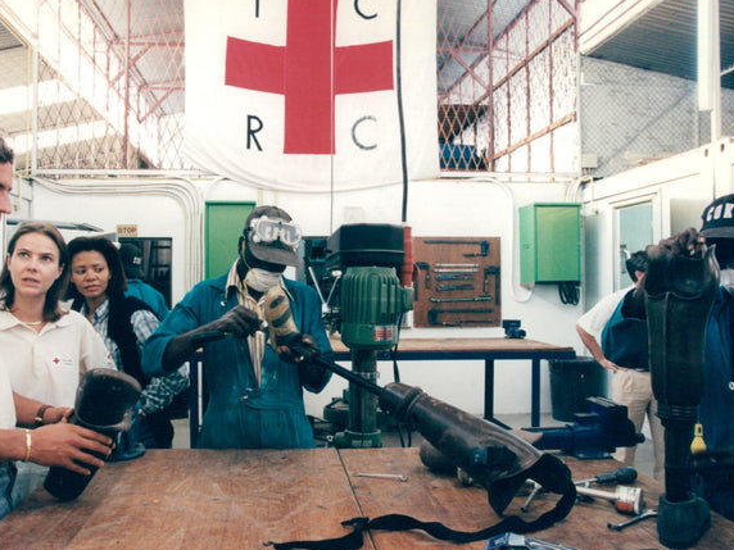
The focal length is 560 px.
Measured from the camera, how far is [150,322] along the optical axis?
2296 millimetres

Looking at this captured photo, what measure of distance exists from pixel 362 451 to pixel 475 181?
431 cm

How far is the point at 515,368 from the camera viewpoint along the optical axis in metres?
5.64

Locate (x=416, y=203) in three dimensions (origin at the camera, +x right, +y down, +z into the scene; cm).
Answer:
(46, -68, 541)

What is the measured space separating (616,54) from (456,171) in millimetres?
1772

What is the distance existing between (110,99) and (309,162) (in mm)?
5918

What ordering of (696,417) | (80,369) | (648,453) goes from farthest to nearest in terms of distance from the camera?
1. (648,453)
2. (80,369)
3. (696,417)

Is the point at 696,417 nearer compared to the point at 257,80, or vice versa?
the point at 696,417

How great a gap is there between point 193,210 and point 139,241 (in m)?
0.56

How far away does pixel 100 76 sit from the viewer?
620cm

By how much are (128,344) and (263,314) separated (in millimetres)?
1054

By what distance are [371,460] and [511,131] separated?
5.86 metres

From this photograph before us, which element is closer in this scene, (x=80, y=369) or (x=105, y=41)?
(x=80, y=369)

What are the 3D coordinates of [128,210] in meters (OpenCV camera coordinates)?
(-2.19, -0.59, 4.94)

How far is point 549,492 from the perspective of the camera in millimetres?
1348

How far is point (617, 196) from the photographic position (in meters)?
5.17

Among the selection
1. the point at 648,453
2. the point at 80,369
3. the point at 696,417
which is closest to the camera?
the point at 696,417

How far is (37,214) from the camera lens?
4.82 m

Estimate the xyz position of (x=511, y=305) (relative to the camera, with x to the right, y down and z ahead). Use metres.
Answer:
(1.36, 0.30, 5.55)

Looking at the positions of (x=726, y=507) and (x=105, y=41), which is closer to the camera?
(x=726, y=507)

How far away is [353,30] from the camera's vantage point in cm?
173

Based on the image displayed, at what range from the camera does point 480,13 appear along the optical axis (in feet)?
21.4

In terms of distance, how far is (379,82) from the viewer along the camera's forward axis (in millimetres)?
1733
